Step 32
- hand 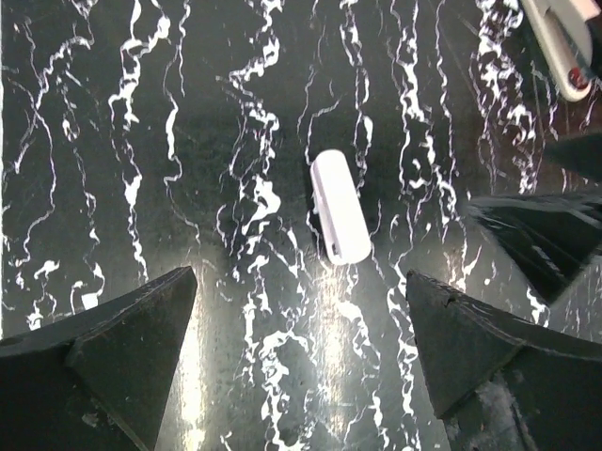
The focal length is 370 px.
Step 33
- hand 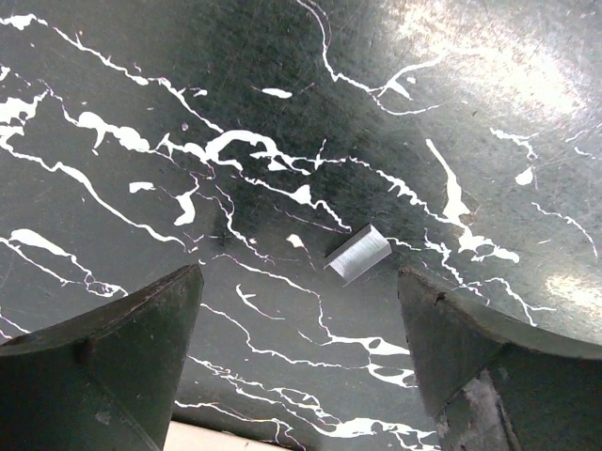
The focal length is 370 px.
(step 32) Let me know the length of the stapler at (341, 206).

10.5 cm

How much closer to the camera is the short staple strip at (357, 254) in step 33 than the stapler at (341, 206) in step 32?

17.1 cm

